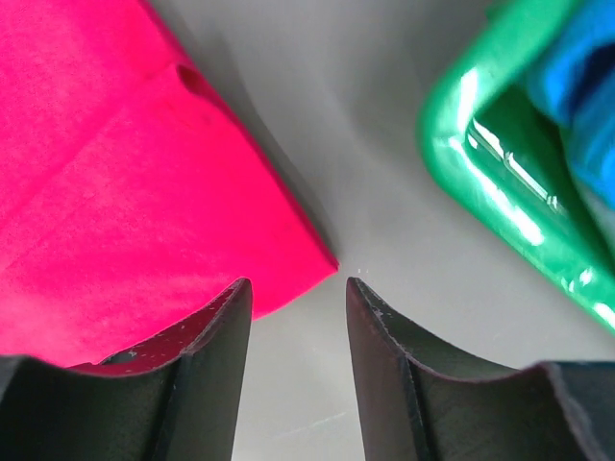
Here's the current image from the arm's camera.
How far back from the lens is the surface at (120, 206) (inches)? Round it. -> 7in.
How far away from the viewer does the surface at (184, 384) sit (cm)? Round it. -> 7cm.
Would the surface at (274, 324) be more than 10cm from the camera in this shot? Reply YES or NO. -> YES.
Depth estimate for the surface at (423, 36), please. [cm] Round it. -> 14cm.
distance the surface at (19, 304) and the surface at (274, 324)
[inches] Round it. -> 5in.
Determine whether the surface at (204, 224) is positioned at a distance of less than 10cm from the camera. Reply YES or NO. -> NO.
